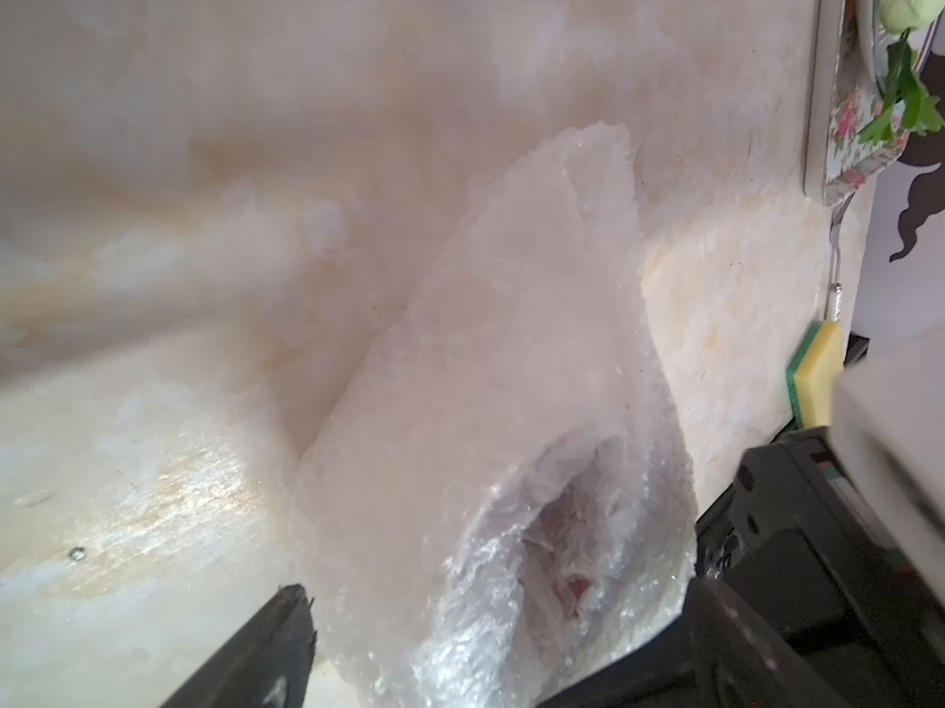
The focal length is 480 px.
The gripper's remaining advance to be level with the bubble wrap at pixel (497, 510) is 2.4 cm.
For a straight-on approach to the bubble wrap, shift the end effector 0.1 cm to the right and 0.5 cm up.
